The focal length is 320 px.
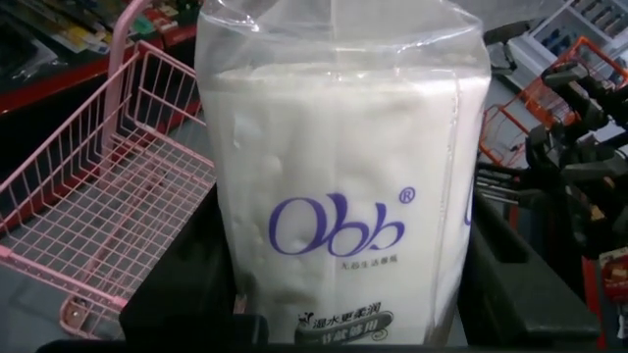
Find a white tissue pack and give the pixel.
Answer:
[342, 176]

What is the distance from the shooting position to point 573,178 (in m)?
0.913

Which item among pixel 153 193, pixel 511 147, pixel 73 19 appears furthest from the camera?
pixel 511 147

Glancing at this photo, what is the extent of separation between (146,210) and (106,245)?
0.572 feet

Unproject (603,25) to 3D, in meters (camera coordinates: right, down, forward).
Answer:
(2.776, -1.467, 2.959)

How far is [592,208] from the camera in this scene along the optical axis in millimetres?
1057

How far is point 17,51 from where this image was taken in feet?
2.566

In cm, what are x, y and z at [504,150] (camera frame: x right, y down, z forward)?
(161.1, -25.2, 260.9)

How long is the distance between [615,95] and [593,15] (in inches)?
99.61

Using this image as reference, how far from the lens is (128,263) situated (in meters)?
1.119

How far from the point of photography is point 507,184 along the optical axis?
1.426 m

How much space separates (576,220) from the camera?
104.9 centimetres

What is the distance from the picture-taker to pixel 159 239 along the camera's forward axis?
1.188 m

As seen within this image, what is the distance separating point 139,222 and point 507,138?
2.829 meters

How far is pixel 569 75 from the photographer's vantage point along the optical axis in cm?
131.0

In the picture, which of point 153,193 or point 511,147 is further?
point 511,147

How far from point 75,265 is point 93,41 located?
713mm

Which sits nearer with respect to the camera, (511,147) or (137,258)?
(137,258)
